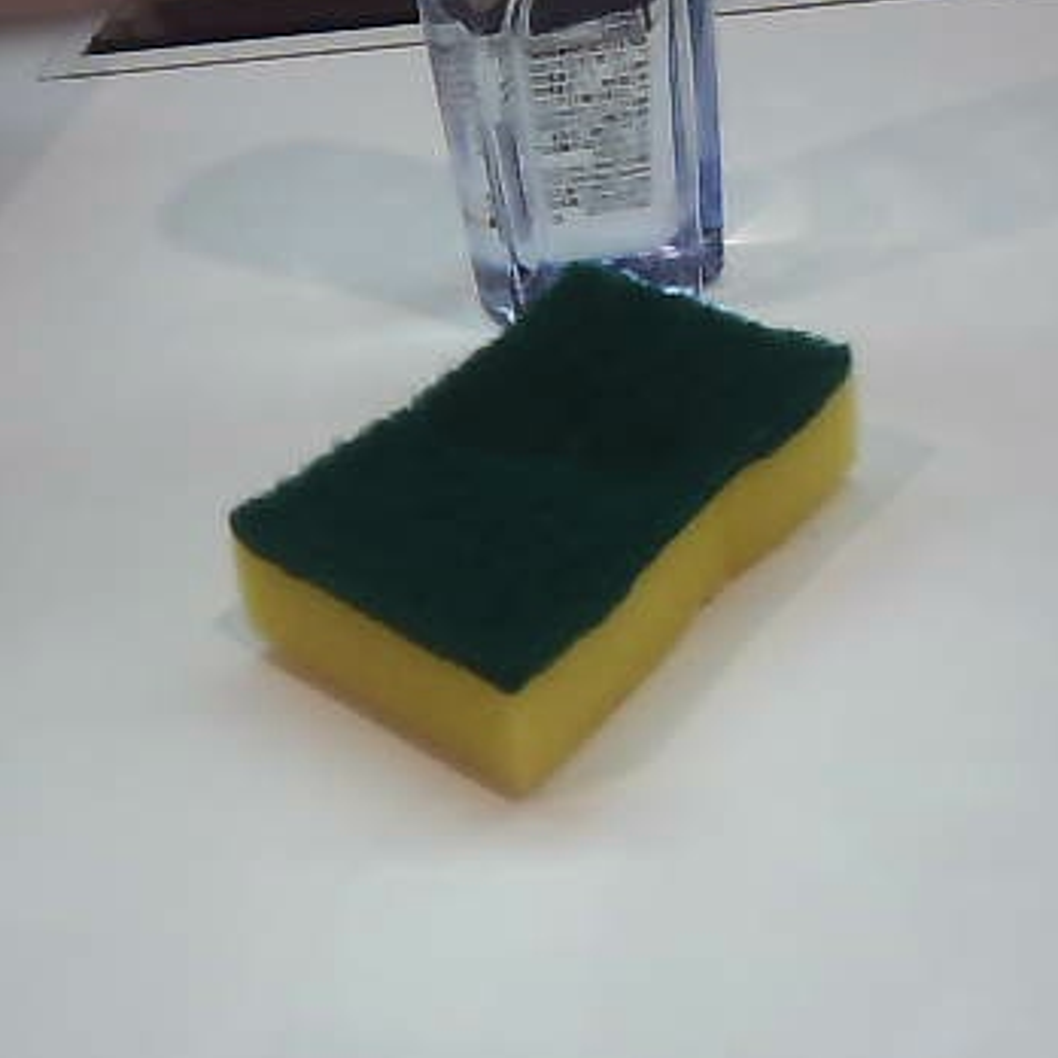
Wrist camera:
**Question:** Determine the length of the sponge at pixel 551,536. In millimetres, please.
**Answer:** Roughly 108 millimetres

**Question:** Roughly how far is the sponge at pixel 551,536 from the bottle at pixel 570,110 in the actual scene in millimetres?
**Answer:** Roughly 106 millimetres

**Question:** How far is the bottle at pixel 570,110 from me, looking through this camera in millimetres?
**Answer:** Roughly 290 millimetres

